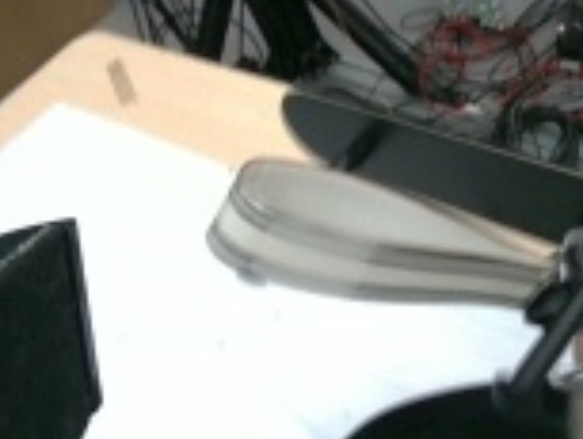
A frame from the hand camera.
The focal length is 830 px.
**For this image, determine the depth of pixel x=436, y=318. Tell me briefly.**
I'd estimate 0.37 m.

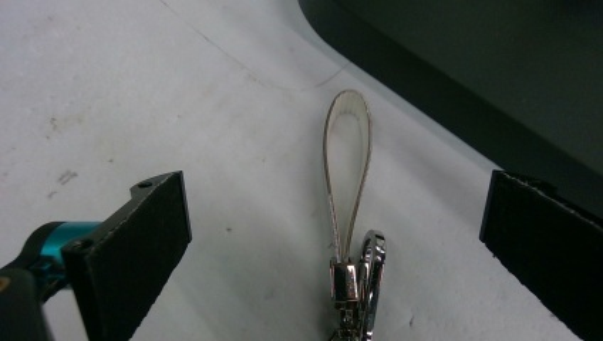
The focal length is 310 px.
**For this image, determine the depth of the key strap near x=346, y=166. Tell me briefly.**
I'd estimate 0.14 m.

